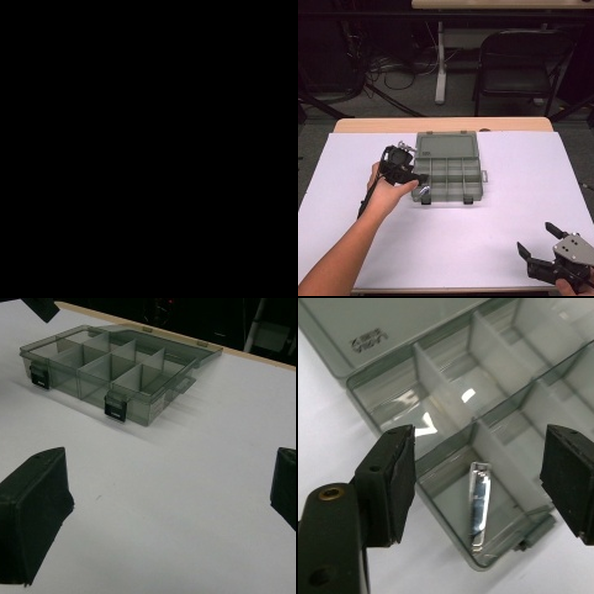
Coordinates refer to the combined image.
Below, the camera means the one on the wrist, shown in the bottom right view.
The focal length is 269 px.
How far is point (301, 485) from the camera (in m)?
0.17
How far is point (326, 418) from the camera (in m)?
0.19
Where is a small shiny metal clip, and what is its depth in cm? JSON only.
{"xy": [478, 504], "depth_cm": 17.2}
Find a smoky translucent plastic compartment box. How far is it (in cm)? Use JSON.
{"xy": [523, 391], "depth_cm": 16.6}
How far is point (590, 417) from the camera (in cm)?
20.7
